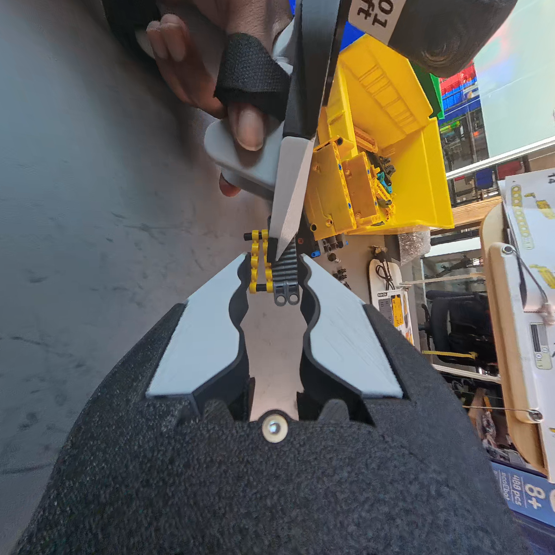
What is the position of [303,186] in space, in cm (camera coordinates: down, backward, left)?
(-4.7, -12.2, -1.4)

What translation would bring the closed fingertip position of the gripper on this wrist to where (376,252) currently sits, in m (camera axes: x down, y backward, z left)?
(-0.029, -0.243, -0.168)

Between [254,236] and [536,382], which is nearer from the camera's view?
[254,236]

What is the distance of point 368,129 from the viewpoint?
1.360 ft

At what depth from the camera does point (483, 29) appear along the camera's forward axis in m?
0.119

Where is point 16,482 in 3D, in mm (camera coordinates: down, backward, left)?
(85, -97, 109)

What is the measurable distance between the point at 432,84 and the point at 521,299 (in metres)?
0.454

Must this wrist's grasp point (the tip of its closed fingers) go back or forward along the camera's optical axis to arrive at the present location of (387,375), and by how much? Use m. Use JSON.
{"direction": "back", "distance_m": 0.086}

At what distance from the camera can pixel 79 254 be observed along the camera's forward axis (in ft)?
0.396

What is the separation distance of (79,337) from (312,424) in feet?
0.410

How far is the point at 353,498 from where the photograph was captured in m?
0.042

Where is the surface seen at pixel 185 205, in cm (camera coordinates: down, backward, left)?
(-5.2, -16.7, 6.6)

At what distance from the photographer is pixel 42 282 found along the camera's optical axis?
110 millimetres

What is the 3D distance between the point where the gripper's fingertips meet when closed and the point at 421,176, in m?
0.461

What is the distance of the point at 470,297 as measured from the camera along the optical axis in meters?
2.011

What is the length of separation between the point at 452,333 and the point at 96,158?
8.135 feet

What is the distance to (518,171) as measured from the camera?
3411 mm

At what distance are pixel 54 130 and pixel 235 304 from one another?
13.2cm

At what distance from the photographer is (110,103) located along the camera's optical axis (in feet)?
0.457

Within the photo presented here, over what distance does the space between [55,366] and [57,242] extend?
0.060 meters

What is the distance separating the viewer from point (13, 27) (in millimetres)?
113

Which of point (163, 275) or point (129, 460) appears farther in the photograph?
point (163, 275)

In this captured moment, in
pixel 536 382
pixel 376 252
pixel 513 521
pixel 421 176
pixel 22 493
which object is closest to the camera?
pixel 513 521

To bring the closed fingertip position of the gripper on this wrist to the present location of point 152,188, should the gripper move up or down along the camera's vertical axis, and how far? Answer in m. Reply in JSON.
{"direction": "up", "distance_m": 0.043}

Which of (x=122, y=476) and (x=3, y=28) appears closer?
(x=122, y=476)

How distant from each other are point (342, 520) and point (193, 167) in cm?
19.7

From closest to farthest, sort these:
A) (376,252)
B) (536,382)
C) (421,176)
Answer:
(536,382) → (376,252) → (421,176)
